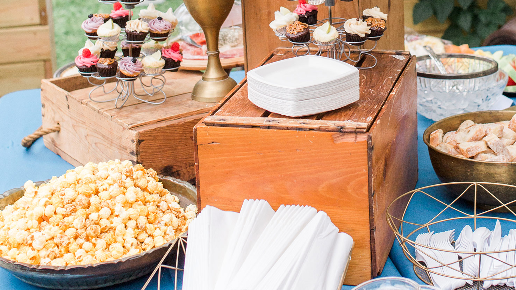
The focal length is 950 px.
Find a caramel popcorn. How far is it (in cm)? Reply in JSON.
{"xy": [88, 217], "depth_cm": 162.7}
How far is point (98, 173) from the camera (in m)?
1.714
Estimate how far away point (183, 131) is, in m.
1.943
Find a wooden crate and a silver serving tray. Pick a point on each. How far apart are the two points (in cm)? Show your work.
Wooden crate: pixel (320, 156), depth ≈ 159.8 cm
Silver serving tray: pixel (77, 271), depth ≈ 154.1 cm
Offset across the image ≈ 43.8 cm
Depth offset = 159.8 - 154.1 = 5.7 cm
Straight-line distance = √(offset across the image² + depth offset²) = √(43.8² + 5.7²) = 44.2 cm
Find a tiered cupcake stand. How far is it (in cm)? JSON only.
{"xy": [123, 81], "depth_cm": 201.6}
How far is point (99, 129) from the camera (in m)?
1.985
